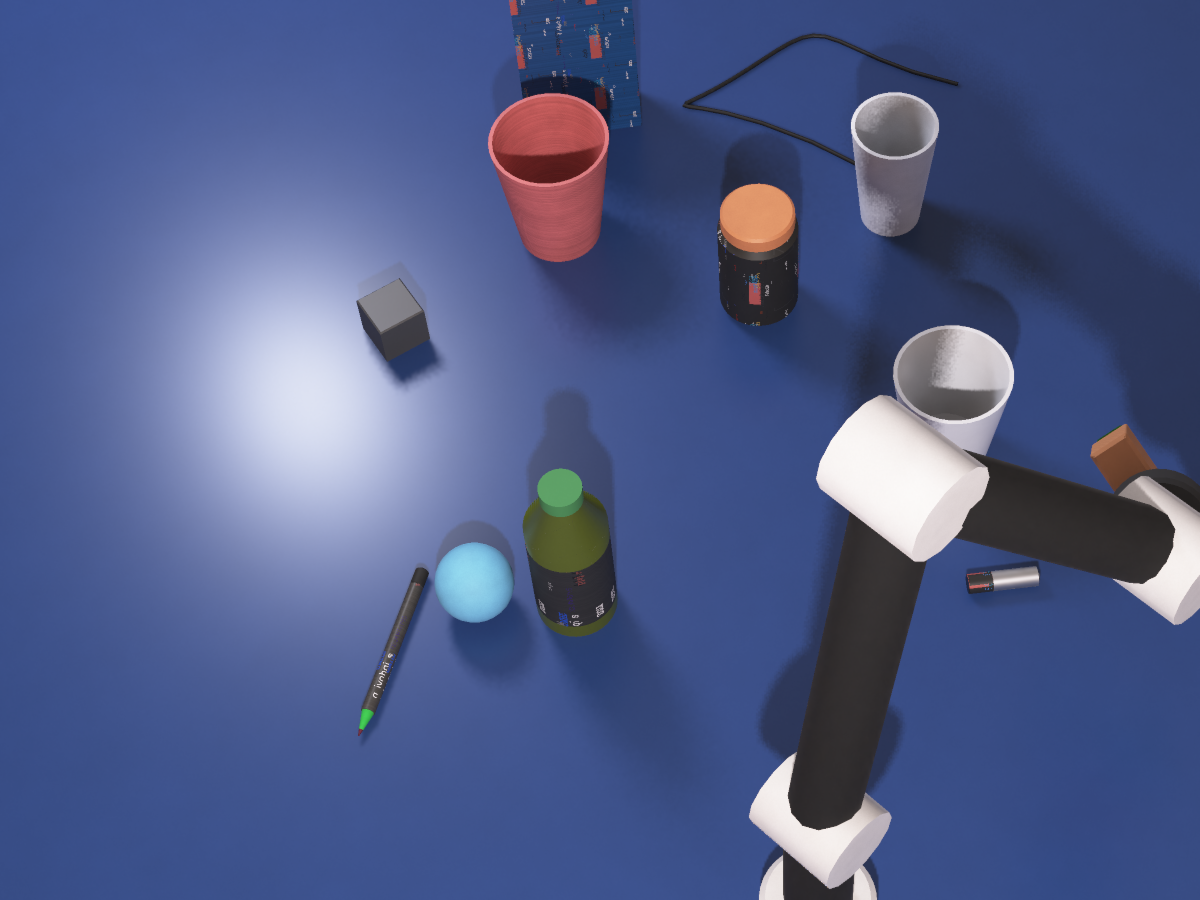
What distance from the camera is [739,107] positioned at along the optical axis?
6.424 ft

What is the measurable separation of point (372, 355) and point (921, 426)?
0.748m

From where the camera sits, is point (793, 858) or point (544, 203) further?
point (544, 203)

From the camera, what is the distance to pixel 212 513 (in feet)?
5.837

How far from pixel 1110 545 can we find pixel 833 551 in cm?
46.4

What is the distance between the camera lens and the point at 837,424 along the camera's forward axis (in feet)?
5.856

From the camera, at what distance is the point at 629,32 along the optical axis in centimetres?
186.0

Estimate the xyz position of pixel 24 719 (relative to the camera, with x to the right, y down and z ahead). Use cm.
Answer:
(-40.8, 19.1, 169.6)

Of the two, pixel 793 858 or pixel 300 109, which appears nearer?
pixel 793 858

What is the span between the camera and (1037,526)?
4.046 ft

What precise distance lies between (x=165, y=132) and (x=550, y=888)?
0.751 m

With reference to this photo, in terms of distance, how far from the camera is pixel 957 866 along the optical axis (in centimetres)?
159.0

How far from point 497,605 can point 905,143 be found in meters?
0.494

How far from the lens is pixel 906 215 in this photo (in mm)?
1854

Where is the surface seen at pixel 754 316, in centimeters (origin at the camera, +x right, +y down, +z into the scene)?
(11.8, -10.2, 182.1)

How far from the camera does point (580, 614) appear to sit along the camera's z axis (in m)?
1.676
